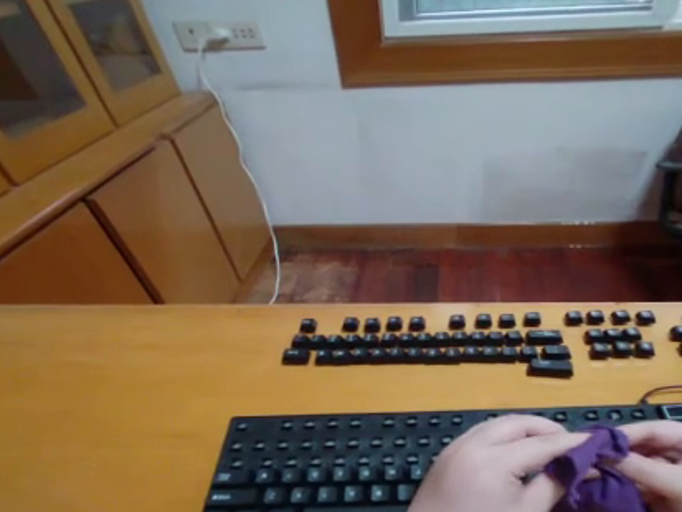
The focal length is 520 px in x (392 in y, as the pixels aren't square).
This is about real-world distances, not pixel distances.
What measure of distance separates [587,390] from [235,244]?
1.42m

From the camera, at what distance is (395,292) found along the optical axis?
5.753 feet

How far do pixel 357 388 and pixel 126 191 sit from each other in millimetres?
930

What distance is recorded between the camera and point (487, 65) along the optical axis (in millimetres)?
1551

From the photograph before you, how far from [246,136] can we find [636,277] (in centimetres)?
142.9

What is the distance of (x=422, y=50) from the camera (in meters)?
1.53

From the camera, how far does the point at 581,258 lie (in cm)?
182.9

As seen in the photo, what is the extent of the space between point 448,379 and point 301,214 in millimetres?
1500

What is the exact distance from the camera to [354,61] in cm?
155.7

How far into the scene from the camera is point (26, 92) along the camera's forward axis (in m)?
1.84

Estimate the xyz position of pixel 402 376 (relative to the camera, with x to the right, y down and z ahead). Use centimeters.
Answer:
(5.9, 15.3, 47.3)

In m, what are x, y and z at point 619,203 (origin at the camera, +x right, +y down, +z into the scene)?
(0.942, -0.234, 1.688)

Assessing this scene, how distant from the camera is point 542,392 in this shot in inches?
16.85

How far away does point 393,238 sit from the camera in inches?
78.28

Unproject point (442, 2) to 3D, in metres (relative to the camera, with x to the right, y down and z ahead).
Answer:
(0.277, -0.863, 1.467)

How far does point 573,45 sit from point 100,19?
128.1cm

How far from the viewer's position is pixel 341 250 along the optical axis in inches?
78.08

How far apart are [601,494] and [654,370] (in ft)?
0.78
